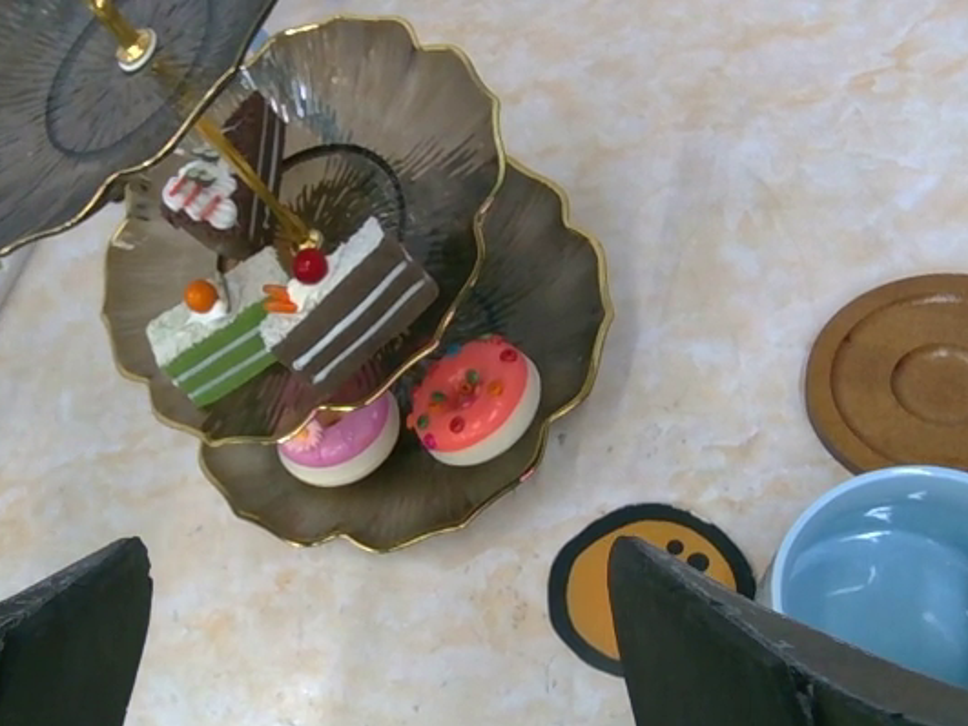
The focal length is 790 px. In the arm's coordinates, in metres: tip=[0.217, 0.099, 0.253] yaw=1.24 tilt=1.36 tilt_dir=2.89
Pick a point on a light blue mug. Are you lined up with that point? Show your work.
Light blue mug: at (928, 566)
Going straight down, the gripper lands at: (591, 724)
Error right in the image ~ 0.143 m
Error up in the image ~ 0.050 m
Image right, in the arm's axes = (cos(yaw), sin(yaw)) = (cos(1.24), sin(1.24)) = (0.325, 0.946)
Image up, in the arm's axes = (-sin(yaw), cos(yaw)) = (-0.946, 0.325)
Move = error right * image right + error up * image up = 0.143 * (0.325, 0.946) + 0.050 * (-0.946, 0.325) = (-0.001, 0.152) m
Goal = tip + move = (0.217, 0.099) + (-0.001, 0.152) = (0.216, 0.251) m
Length of the move = sqrt((-0.001)**2 + 0.152**2) = 0.152 m
Lined up (within 0.02 m)? 0.152 >= 0.02, so no
